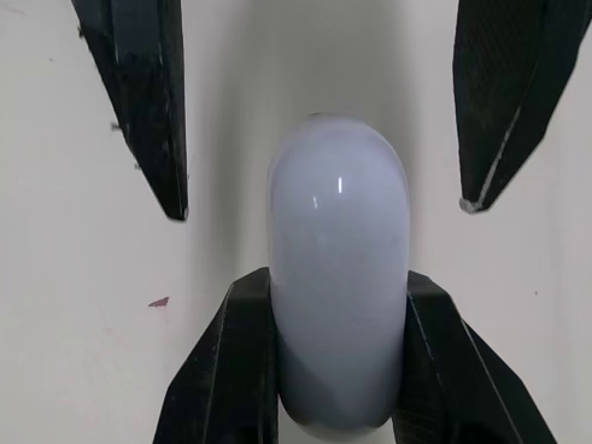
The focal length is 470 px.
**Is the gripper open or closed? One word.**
Open

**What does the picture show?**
A smooth, glossy, pale rounded object sits among black gripper fingers over a whitish surface with a few small marks.

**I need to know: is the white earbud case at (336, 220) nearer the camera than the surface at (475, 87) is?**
Yes

